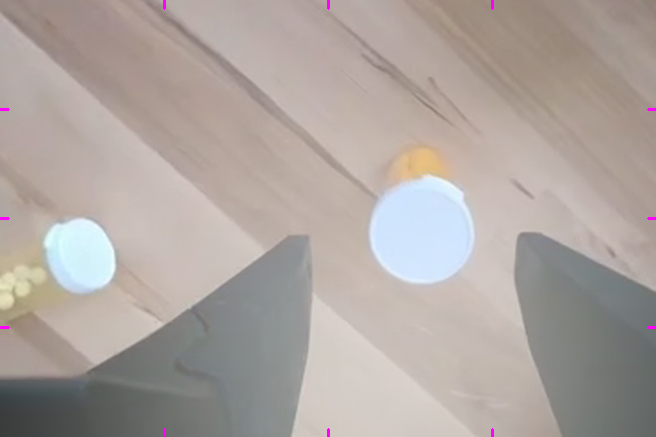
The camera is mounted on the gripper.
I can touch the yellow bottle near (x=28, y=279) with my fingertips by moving 14.4 centimeters left, 6.8 centimeters down and 9.9 centimeters forward.
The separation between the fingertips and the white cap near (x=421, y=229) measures 3.6 centimeters.
